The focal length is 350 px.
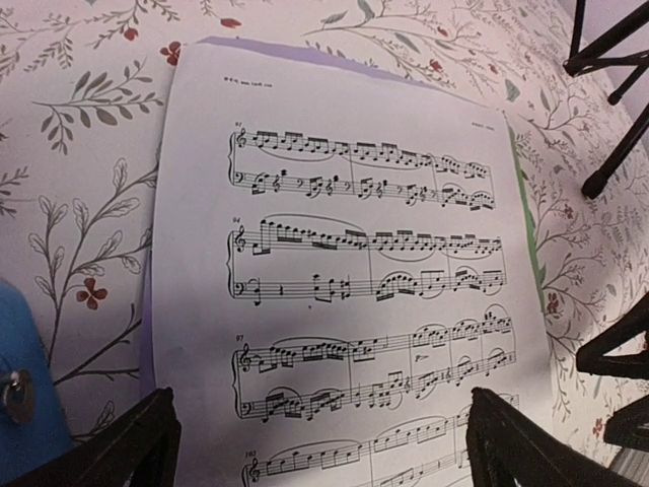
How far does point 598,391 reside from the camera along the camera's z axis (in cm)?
20.1

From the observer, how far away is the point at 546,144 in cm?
24.9

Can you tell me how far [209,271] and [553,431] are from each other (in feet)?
0.775

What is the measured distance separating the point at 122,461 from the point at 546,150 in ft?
1.076

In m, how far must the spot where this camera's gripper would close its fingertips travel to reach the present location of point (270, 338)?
0.044

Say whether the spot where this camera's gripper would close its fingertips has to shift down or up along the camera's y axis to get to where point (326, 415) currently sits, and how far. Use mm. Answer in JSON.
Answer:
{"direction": "down", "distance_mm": 20}

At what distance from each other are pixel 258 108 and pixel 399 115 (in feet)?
0.262

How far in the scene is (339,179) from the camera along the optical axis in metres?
0.160

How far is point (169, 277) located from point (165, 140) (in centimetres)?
5.9

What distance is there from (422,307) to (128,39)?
20.5 cm

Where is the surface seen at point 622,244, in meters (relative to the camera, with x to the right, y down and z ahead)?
(0.319, 0.005, 0.271)

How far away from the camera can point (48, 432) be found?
0.088 metres

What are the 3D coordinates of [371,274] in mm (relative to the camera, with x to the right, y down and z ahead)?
(22, 16, 153)

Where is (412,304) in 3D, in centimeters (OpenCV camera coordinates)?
(4.2, 3.1, 15.6)

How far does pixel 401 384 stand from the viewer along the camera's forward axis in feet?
0.472

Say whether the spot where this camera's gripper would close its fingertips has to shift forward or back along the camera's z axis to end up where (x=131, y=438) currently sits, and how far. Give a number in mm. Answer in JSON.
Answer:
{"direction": "back", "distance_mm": 28}

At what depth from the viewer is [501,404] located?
7.7cm

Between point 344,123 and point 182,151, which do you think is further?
point 344,123

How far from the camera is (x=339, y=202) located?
0.157 meters

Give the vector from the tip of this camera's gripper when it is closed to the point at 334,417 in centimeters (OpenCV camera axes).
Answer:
(0.5, 2.2, 3.6)

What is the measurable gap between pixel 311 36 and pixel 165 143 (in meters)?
0.113

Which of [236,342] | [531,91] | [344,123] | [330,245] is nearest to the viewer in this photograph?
[236,342]

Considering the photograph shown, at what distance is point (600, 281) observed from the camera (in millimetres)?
233

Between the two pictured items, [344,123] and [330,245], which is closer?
[330,245]

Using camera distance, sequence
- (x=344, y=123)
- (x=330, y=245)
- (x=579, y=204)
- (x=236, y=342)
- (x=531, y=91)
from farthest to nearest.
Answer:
(x=531, y=91)
(x=579, y=204)
(x=344, y=123)
(x=330, y=245)
(x=236, y=342)

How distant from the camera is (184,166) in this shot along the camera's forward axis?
0.441 ft
